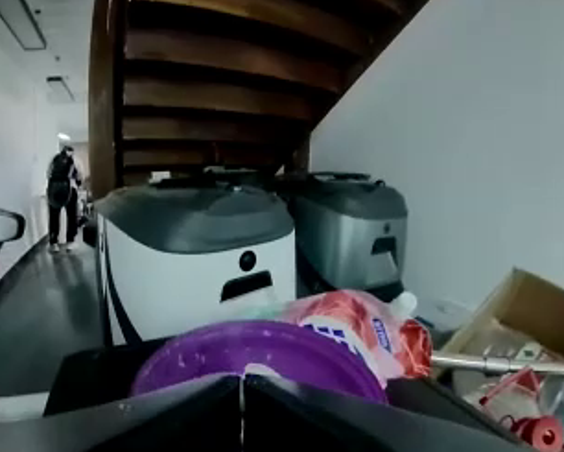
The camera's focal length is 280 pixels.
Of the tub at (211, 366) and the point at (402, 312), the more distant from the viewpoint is the point at (402, 312).
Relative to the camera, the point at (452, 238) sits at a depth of 121.0cm.
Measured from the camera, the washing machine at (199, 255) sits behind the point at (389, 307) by 29.7cm.
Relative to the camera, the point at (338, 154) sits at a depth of 174.1cm.
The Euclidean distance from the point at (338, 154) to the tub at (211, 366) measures 167.7cm.
